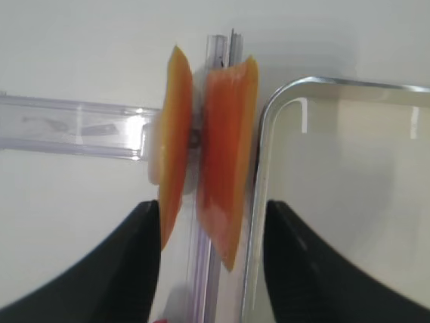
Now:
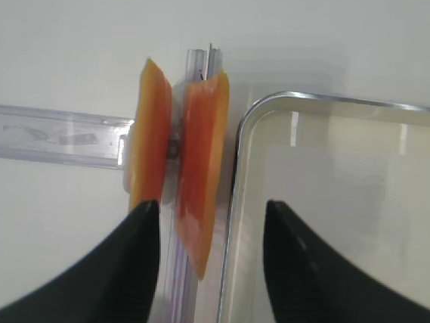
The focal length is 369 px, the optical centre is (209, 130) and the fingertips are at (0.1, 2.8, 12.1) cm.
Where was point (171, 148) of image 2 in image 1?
[193, 137]
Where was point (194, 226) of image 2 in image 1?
[221, 216]
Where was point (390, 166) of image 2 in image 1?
[402, 151]
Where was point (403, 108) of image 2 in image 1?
[414, 90]
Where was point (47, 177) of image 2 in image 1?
[69, 168]
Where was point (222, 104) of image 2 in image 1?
[251, 91]
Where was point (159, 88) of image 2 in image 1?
[185, 77]
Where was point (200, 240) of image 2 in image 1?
[228, 231]
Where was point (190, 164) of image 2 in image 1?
[215, 154]
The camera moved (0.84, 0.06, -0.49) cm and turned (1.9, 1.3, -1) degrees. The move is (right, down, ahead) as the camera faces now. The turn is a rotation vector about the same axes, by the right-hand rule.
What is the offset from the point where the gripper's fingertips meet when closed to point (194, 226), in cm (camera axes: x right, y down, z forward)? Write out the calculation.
In image 1: (221, 216)
Lens distortion: small
Corrected for the turn = (221, 216) rotated by (-1.9, -1.3, 1) degrees = (211, 229)
Parallax in x = 211 − 194 = 17 px
Pixels from centre = 211 − 209 = 2 px
Depth = (focal length × move right − pixels from centre × move ahead) / parallax = (369 × 0.84 − 2 × (-0.49)) / 17 = (309.96 − (-0.98)) / 17 = 310.94 / 17 = 18.3 cm
Right of the camera = (x − centre x) × depth / focal length = (194 − 209) × 18.3 / 369 = -0.7 cm
Down from the camera = (y − centre y) × depth / focal length = (226 − 130) × 18.3 / 369 = 4.8 cm
Offset = (right, down, depth) − fingertips = (-0.7, 4.8, 18.3) − (0.1, 2.8, 12.1) = (-0.8, 2.0, 6.2) cm
Would closing now pinch that exact spot? no
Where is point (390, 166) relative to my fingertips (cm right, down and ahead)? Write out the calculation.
In image 1: (402, 151)
Lens distortion: small
Corrected for the turn = (402, 151) rotated by (-1.9, -1.3, 1) degrees = (391, 166)
Parallax in x = 391 − 390 = 1 px, too small to triangulate
Estimated depth ≈ 25.0 cm
Right of the camera ≈ 12.1 cm
Down from the camera ≈ 2.4 cm
Offset = (right, down, depth) − fingertips = (12.1, 2.4, 25.0) − (0.1, 2.8, 12.1) = (12.0, -0.4, 12.9) cm
Would closing now pinch that exact spot? no
